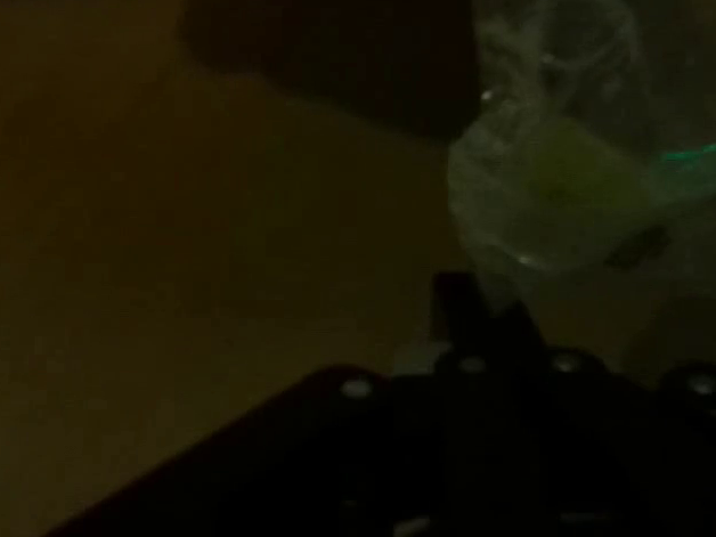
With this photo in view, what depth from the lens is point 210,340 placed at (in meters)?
0.369

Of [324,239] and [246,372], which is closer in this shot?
[246,372]

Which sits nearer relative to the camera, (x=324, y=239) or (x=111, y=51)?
(x=324, y=239)

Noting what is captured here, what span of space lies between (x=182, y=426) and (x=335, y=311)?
8.4cm

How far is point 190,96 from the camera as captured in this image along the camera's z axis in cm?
46.2

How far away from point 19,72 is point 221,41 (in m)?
0.118

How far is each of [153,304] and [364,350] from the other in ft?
0.324

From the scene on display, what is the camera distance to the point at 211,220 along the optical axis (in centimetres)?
40.9

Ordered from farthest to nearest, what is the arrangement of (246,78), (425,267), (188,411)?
(246,78) → (425,267) → (188,411)

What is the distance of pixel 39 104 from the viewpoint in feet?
1.495

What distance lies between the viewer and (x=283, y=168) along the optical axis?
0.430 m

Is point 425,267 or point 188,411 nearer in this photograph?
point 188,411

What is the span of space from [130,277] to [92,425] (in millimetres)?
75

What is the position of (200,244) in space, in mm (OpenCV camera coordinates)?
(-76, -12, 400)

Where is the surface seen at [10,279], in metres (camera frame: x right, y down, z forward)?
(-0.163, 0.005, 0.386)

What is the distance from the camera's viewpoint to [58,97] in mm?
460

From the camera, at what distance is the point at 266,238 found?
1.319 ft

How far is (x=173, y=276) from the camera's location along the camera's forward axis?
1.277 feet

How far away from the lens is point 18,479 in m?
0.331

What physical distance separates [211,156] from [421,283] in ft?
0.436

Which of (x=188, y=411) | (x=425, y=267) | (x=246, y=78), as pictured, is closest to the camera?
(x=188, y=411)

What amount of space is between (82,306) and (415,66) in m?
0.230

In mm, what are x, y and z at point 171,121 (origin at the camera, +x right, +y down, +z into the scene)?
(-102, -81, 450)
